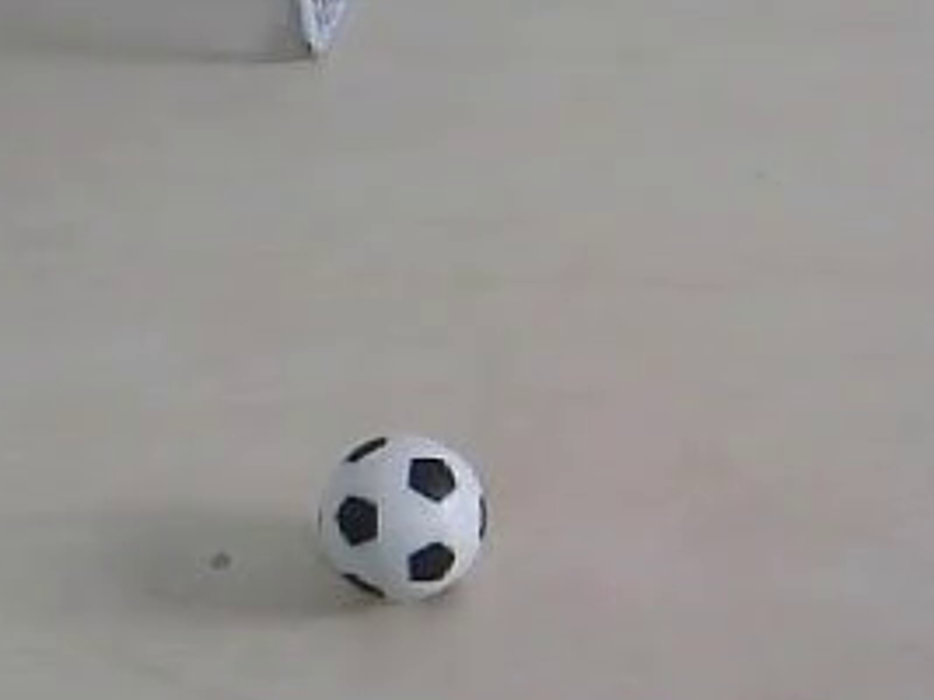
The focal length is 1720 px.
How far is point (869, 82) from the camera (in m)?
0.553
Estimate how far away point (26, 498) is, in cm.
41.5
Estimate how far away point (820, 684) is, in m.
0.352
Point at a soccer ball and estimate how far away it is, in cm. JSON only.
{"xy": [400, 526], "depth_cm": 35.4}
